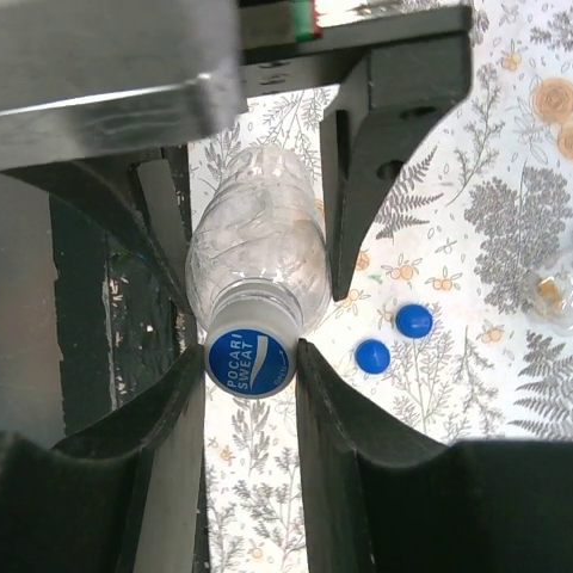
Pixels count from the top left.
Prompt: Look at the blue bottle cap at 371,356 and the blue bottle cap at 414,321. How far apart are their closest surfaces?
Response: 18 mm.

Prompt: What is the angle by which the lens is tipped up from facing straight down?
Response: 4°.

